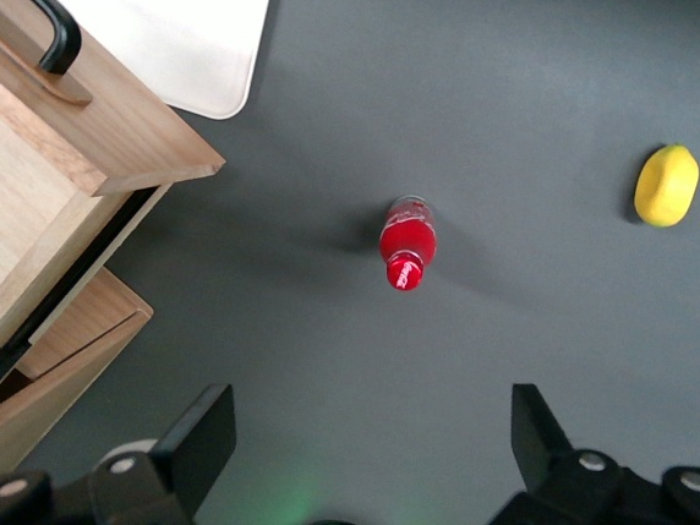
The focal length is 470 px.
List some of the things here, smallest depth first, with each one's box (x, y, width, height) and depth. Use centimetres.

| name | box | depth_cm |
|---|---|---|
| red soda bottle | [379, 196, 58, 94] | 39.8 |
| yellow lemon | [634, 144, 65, 82] | 47.3 |

